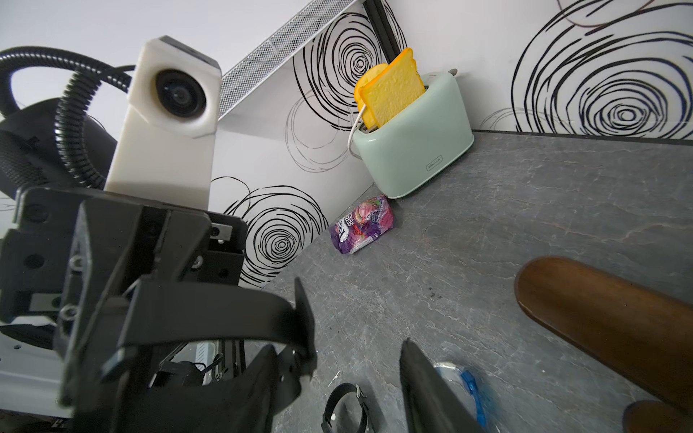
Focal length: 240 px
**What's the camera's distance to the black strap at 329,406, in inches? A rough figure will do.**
roughly 13 in

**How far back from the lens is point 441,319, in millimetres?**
roughly 337 mm

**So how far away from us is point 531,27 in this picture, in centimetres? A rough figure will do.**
roughly 40 cm

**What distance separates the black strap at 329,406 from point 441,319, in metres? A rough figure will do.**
roughly 0.19 m

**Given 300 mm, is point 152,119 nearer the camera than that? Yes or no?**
yes

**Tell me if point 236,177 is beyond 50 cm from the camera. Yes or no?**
yes

